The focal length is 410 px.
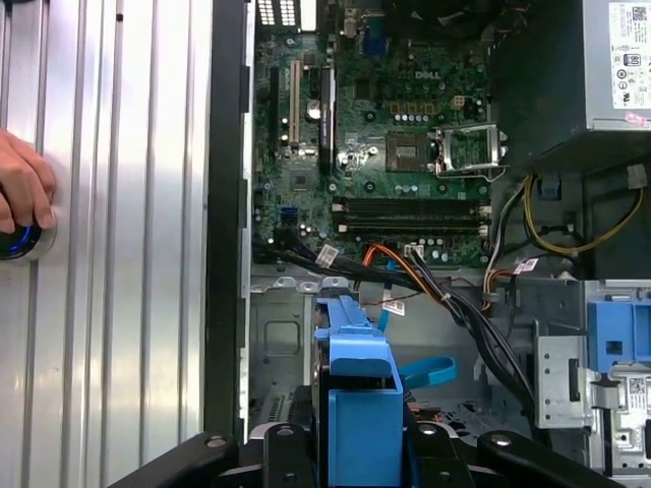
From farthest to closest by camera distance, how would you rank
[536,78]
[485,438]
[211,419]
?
1. [536,78]
2. [211,419]
3. [485,438]

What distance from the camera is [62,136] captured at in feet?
1.417

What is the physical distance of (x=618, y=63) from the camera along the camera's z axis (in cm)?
28.3

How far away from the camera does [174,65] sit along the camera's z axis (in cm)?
44.0

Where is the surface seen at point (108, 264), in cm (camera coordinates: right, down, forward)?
(-22.8, 1.7, 42.5)

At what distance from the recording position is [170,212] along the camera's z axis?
0.430 meters

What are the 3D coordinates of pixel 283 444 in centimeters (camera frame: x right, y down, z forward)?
(-1.0, 5.2, 10.6)

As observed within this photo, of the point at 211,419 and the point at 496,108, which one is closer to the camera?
the point at 211,419

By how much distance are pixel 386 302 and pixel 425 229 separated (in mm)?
94

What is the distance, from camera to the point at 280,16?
398 mm

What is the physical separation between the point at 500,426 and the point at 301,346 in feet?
0.671

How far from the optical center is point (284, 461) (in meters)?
0.097

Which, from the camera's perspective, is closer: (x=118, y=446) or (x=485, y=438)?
(x=485, y=438)

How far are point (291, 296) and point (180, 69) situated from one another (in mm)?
276

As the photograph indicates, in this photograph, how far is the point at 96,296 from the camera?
0.423 m

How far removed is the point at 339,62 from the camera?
0.425 m

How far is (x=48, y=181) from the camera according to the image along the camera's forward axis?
0.420 meters

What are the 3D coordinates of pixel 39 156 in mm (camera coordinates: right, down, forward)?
(-297, -97, 417)

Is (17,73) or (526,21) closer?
(526,21)

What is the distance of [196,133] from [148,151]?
0.056 m

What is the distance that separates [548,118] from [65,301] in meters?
0.492

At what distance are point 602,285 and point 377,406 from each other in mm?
234

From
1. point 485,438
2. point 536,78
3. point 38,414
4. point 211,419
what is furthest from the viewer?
point 38,414
